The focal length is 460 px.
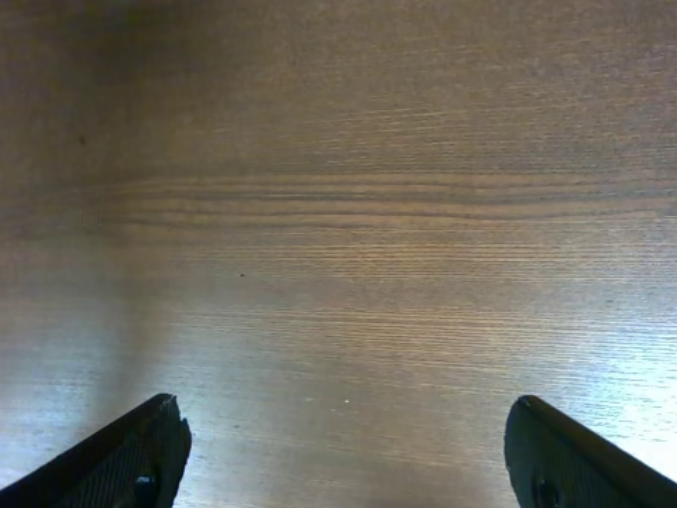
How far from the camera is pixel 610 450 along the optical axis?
0.222 feet

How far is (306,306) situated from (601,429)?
214 mm

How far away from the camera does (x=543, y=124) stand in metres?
0.278

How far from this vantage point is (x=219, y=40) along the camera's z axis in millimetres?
323

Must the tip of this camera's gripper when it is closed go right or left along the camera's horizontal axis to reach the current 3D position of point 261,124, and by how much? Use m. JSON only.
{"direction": "left", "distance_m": 0.055}

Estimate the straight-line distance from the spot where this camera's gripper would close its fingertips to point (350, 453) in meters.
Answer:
0.278

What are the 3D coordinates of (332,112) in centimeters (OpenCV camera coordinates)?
(-0.4, -9.6, 31.0)

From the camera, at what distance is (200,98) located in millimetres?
333

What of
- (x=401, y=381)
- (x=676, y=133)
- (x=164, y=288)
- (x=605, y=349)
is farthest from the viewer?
(x=164, y=288)

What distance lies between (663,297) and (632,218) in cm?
5.3

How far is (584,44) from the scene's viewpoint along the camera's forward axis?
0.870 feet

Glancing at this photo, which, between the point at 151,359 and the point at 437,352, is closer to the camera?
the point at 437,352

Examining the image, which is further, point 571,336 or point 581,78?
point 571,336

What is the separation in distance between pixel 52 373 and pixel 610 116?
1.576 ft

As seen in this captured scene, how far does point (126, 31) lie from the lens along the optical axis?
341 millimetres

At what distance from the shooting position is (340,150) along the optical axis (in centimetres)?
31.3

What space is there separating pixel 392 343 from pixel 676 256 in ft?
0.604

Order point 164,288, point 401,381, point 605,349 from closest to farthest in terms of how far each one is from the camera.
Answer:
point 605,349 → point 401,381 → point 164,288

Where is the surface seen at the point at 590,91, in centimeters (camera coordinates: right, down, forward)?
(15.0, -9.7, 26.8)

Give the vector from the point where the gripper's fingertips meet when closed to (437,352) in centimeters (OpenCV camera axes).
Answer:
(6.8, 3.3, 22.2)

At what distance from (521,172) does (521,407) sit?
22.6 centimetres

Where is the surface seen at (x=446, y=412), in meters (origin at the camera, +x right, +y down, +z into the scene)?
(0.076, 0.112, 0.322)

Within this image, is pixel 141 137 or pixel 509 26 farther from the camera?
pixel 141 137

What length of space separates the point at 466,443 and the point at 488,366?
61mm

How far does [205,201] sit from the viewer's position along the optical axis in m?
0.345

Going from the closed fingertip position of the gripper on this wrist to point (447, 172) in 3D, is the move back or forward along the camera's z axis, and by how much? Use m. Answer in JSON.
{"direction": "forward", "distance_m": 0.202}

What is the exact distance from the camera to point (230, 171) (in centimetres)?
33.6
